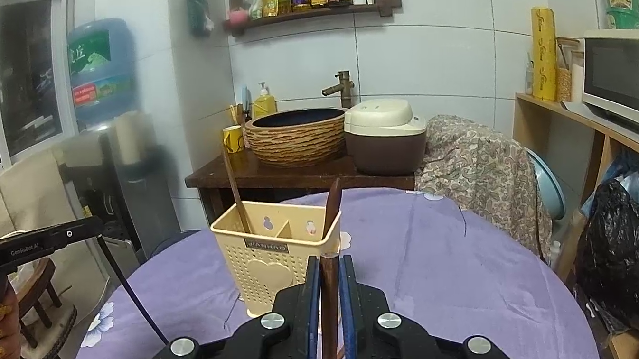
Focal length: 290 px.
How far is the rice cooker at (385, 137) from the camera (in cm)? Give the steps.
Real span ≈ 22.4 cm
Edges: (345, 137), (425, 137)
Span in pixels = 425 − 345 = 80 px
Distance from the camera = focal length × real span / span in pixels = 290 × 22.4 / 80 = 81.2 cm
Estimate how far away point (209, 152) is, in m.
1.139
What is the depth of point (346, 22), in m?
1.070
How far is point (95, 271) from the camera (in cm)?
96.6
